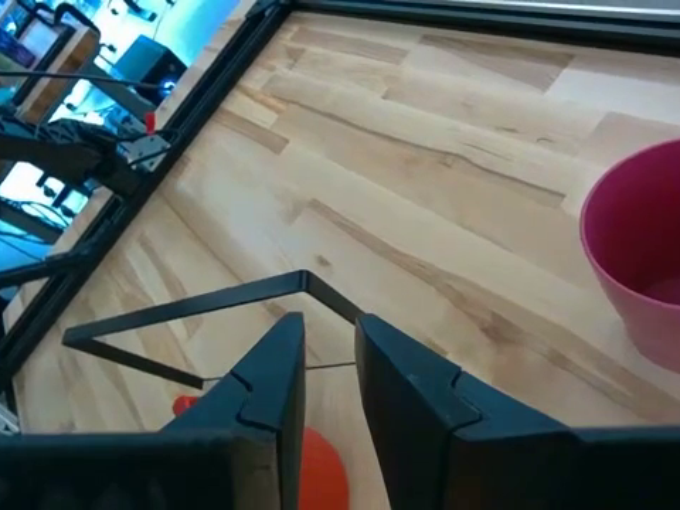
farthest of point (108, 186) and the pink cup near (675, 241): point (108, 186)
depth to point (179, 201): 25.2 in
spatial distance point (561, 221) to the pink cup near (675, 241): 3.4 in
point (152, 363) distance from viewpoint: 13.9 in
